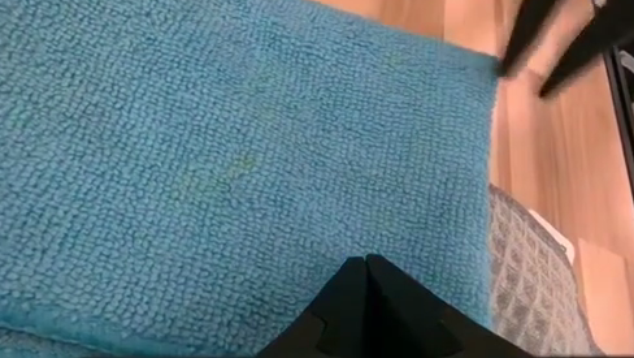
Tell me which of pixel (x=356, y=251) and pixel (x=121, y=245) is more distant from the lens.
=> pixel (x=356, y=251)
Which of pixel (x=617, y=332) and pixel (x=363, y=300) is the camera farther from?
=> pixel (x=617, y=332)
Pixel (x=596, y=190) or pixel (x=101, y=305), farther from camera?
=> pixel (x=596, y=190)
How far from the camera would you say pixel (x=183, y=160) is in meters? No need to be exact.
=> 0.11 m
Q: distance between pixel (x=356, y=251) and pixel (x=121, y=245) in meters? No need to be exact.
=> 0.06 m
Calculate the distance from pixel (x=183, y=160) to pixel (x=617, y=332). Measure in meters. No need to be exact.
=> 0.20 m
